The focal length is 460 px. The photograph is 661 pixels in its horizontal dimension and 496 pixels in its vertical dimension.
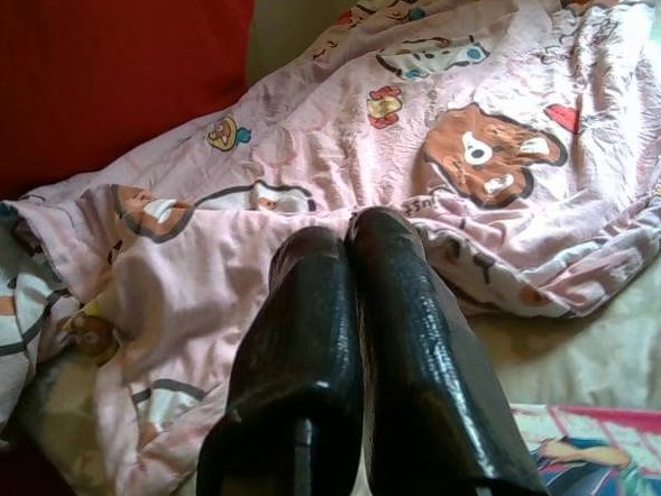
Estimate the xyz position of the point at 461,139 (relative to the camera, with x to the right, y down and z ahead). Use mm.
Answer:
(184, -153, 631)

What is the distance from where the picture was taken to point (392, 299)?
0.225 ft

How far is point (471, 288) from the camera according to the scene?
0.422m

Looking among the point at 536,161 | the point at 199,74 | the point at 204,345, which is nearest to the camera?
the point at 204,345

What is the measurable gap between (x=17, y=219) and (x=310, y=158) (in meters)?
0.376

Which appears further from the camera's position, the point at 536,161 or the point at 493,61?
the point at 493,61

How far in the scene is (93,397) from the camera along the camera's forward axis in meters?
0.437

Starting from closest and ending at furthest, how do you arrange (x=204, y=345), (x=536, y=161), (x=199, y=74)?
(x=204, y=345)
(x=536, y=161)
(x=199, y=74)

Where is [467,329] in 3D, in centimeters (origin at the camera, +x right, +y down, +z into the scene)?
(2.1, 1.2, 6.9)

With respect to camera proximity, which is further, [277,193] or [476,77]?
[476,77]

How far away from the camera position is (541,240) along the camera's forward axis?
46.1 cm

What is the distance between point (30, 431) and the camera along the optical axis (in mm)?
472

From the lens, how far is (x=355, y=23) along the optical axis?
104.1 cm

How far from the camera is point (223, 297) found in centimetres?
45.8

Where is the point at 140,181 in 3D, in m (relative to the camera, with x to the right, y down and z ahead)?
(-0.267, -0.094, 0.624)

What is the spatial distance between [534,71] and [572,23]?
0.570 ft

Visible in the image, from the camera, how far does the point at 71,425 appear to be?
17.64 inches

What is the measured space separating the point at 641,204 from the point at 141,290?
1.721 ft

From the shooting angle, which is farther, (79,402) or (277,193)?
(277,193)

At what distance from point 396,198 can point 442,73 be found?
0.351 m

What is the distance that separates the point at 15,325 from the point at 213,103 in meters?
0.492

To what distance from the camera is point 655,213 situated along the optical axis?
465mm

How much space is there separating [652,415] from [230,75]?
29.69 inches
